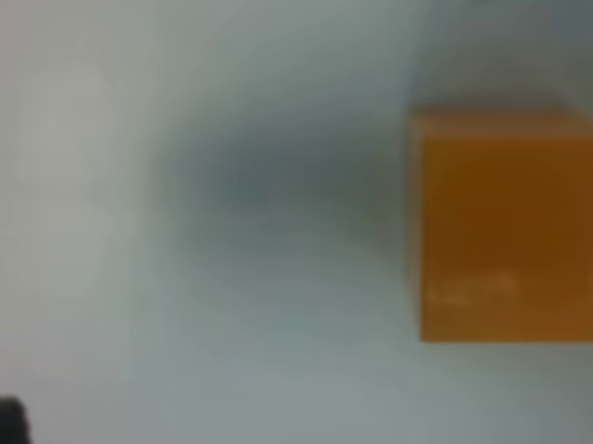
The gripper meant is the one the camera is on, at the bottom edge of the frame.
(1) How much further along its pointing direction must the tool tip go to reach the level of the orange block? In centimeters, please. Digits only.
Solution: 5
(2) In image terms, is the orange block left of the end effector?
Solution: no
